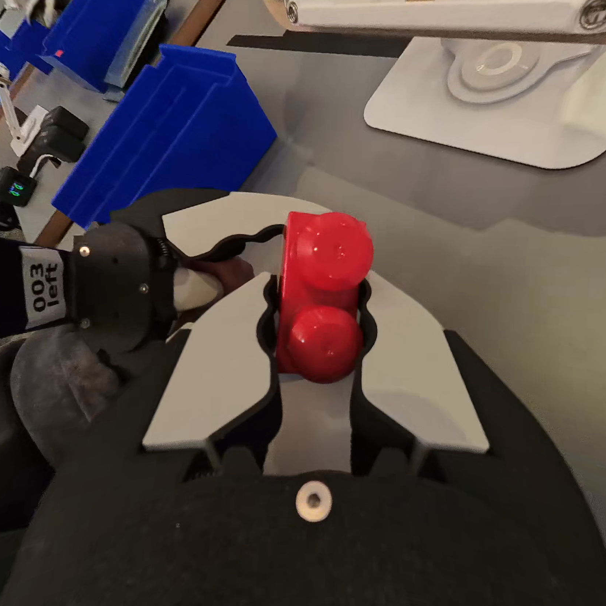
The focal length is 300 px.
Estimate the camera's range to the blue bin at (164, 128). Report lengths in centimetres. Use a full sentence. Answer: The distance between the lens and the blue bin at (164, 128) is 47.3cm.
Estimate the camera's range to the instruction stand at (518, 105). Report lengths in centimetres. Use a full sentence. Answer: The distance between the lens and the instruction stand at (518, 105) is 24.1cm.
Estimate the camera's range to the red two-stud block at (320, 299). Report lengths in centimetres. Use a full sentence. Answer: The distance between the lens and the red two-stud block at (320, 299) is 11.0cm.
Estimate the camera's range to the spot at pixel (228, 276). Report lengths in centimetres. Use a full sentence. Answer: The distance between the lens and the spot at pixel (228, 276) is 20.7cm.
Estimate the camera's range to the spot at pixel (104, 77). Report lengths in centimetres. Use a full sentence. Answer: The distance between the lens and the spot at pixel (104, 77) is 71.5cm.
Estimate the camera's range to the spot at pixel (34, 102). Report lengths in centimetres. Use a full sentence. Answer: The distance between the lens and the spot at pixel (34, 102) is 110.5cm.
